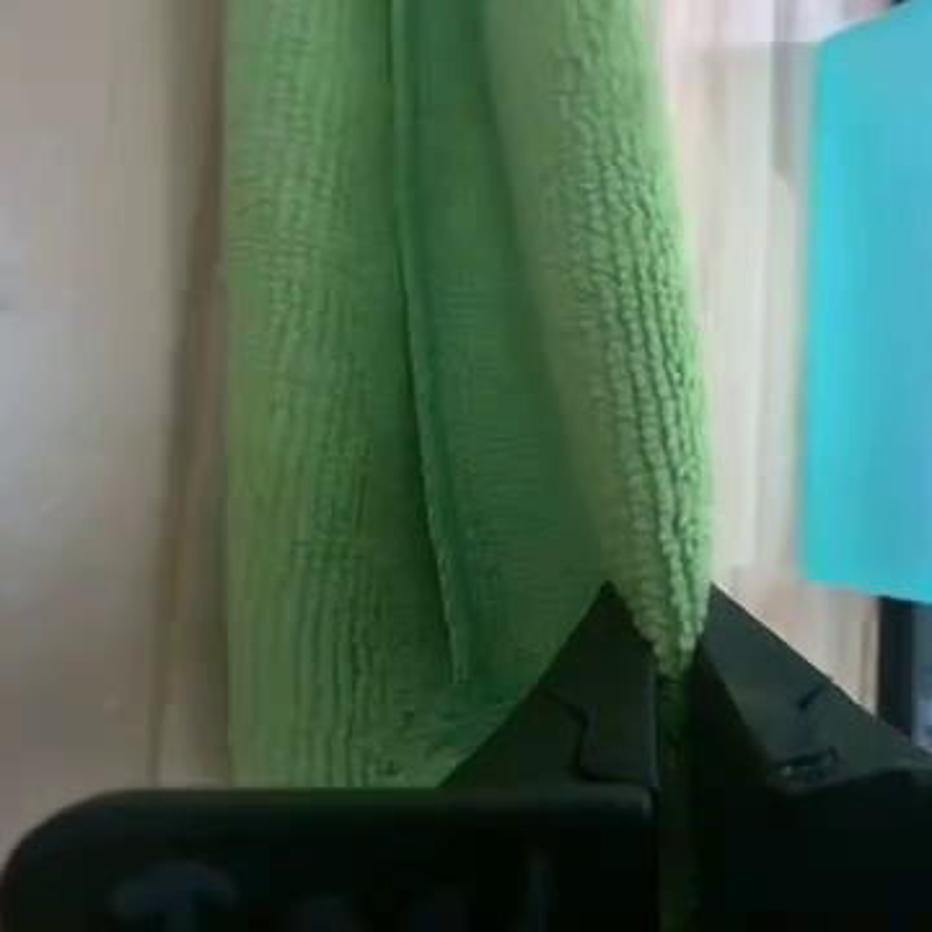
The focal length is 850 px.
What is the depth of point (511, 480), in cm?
12.0
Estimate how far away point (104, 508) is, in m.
0.094
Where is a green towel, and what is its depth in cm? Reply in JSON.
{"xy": [469, 449], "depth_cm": 12.3}
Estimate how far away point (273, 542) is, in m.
0.112
